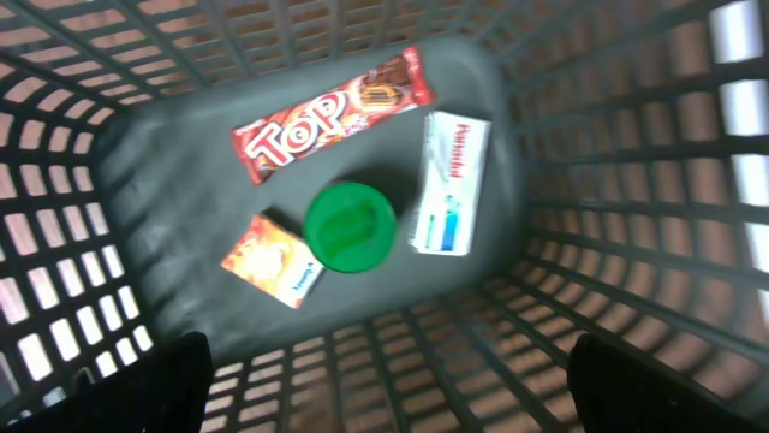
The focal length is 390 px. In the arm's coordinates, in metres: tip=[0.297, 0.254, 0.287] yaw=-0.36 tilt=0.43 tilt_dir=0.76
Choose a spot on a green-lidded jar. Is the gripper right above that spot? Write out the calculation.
Green-lidded jar: pixel (351, 221)
Where the gripper would land: (335, 244)
Offset right in the image: about 0.011 m
Offset up in the image: about 0.016 m
Image right, in the arm's axes = (cos(yaw), sin(yaw)) = (cos(-0.36), sin(-0.36)) = (0.936, -0.352)
Image up, in the arm's axes = (-sin(yaw), cos(yaw)) = (0.352, 0.936)
Move = offset right * image right + offset up * image up = 0.011 * (0.936, -0.352) + 0.016 * (0.352, 0.936) = (0.016, 0.011) m
New position = tip + move = (0.297, 0.254) + (0.016, 0.011) = (0.313, 0.265) m
Length of the move = sqrt(0.016^2 + 0.011^2) = 0.019 m
Lined up (within 0.02 m)? 0.019 < 0.02, so yes
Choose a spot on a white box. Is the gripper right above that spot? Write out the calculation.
White box: pixel (454, 132)
Where the gripper would land: (335, 244)
Offset right in the image: about 0.108 m
Offset up in the image: about 0.090 m
Image right, in the arm's axes = (cos(yaw), sin(yaw)) = (cos(-0.36), sin(-0.36)) = (0.936, -0.352)
Image up, in the arm's axes = (-sin(yaw), cos(yaw)) = (0.352, 0.936)
Move = offset right * image right + offset up * image up = 0.108 * (0.936, -0.352) + 0.090 * (0.352, 0.936) = (0.133, 0.046) m
New position = tip + move = (0.297, 0.254) + (0.133, 0.046) = (0.430, 0.300) m
Length of the move = sqrt(0.133^2 + 0.046^2) = 0.141 m
Lined up (within 0.02 m)? 0.141 >= 0.02, so no
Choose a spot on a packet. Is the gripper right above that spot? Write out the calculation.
Packet: pixel (305, 128)
Where the gripper would land: (335, 244)
Offset right in the image: about -0.021 m
Offset up in the image: about 0.090 m
Image right, in the arm's axes = (cos(yaw), sin(yaw)) = (cos(-0.36), sin(-0.36)) = (0.936, -0.352)
Image up, in the arm's axes = (-sin(yaw), cos(yaw)) = (0.352, 0.936)
Move = offset right * image right + offset up * image up = -0.021 * (0.936, -0.352) + 0.090 * (0.352, 0.936) = (0.012, 0.092) m
New position = tip + move = (0.297, 0.254) + (0.012, 0.092) = (0.309, 0.346) m
Length of the move = sqrt(0.012^2 + 0.092^2) = 0.093 m
Lined up (within 0.02 m)? 0.093 >= 0.02, so no
